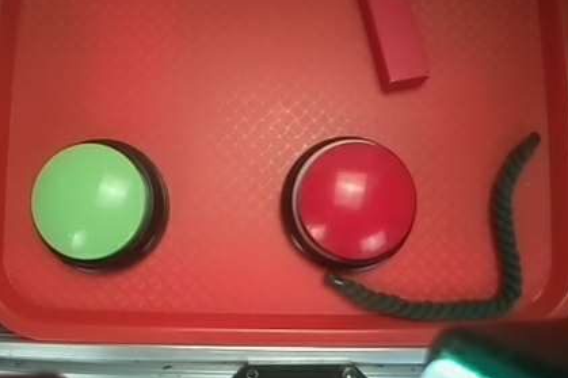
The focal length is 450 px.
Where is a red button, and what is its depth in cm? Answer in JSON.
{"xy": [357, 203], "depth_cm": 25.2}
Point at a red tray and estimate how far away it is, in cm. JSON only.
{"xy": [213, 15], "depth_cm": 29.5}
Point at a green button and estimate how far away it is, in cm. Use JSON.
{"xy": [91, 203], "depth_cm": 25.5}
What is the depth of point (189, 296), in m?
0.29
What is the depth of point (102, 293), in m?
0.28
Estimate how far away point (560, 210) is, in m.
0.28
